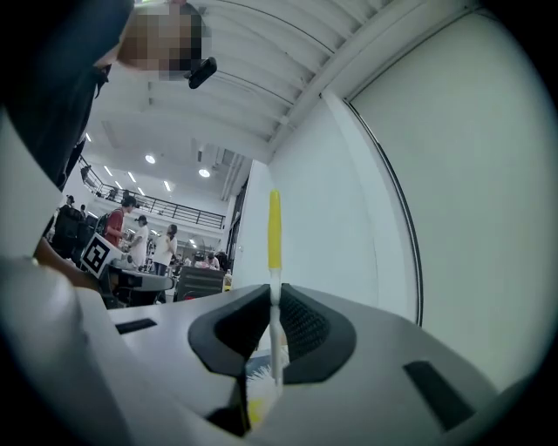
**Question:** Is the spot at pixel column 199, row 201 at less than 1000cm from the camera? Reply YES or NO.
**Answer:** YES

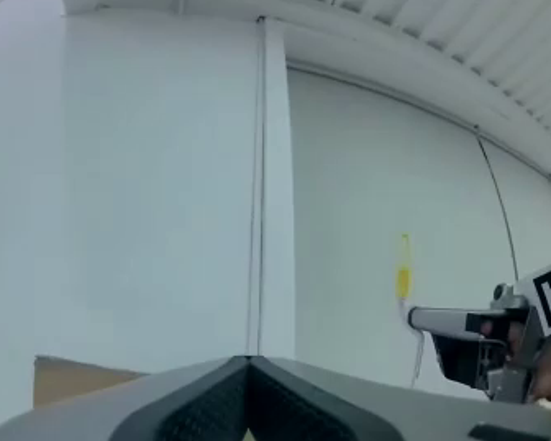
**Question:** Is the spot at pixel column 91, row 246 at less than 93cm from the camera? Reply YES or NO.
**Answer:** YES

